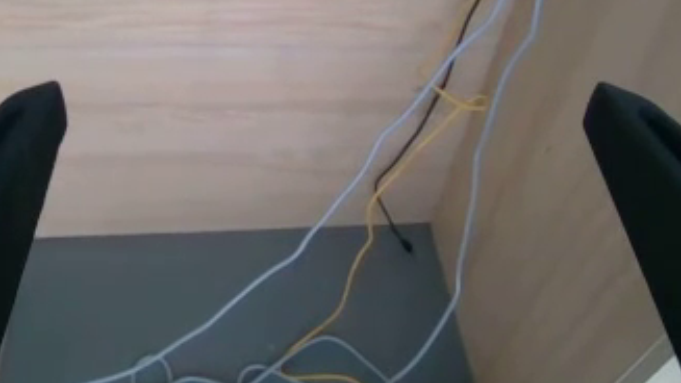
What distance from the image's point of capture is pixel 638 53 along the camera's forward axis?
705 mm

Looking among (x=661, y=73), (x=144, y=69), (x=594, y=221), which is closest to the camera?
(x=661, y=73)

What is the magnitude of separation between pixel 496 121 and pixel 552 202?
169 mm

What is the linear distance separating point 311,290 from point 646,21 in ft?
2.208

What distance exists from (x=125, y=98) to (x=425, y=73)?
1.398ft

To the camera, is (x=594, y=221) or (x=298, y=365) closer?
(x=594, y=221)

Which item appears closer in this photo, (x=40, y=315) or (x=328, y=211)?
(x=40, y=315)

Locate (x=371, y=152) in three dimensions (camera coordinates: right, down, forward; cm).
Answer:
(4.9, -6.0, 111.4)

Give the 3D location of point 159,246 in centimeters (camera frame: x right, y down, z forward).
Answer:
(-30.5, 9.4, 117.7)

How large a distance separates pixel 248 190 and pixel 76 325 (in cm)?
34.0

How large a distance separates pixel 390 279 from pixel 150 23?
23.25 inches

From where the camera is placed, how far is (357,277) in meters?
1.194

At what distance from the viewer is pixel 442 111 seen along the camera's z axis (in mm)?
1059

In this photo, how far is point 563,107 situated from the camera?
2.742 ft

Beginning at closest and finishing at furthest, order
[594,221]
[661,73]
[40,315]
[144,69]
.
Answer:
1. [661,73]
2. [594,221]
3. [144,69]
4. [40,315]

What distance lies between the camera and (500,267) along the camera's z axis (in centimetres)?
102.4

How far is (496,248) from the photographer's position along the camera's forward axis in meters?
1.027

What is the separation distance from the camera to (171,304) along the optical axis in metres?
1.120

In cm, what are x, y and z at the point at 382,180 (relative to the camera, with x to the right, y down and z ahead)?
(6.8, -1.9, 116.5)

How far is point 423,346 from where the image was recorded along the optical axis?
3.757ft

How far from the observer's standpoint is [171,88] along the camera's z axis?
3.128 feet

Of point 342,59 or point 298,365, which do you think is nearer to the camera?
point 342,59

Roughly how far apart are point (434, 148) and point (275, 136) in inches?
9.96
